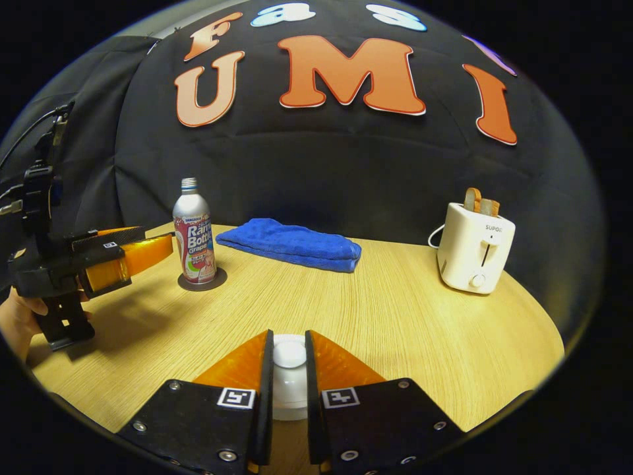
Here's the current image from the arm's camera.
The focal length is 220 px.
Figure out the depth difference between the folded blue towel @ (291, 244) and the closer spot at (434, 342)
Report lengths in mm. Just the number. 249
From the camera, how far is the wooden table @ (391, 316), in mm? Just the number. 284
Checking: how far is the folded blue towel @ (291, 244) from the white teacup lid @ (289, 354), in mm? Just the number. 366
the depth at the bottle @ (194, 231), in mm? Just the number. 282
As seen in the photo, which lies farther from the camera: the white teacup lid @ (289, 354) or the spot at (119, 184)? spot at (119, 184)
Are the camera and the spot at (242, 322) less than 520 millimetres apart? yes
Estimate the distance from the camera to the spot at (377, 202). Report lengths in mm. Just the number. 547
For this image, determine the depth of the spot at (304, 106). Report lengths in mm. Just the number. 460
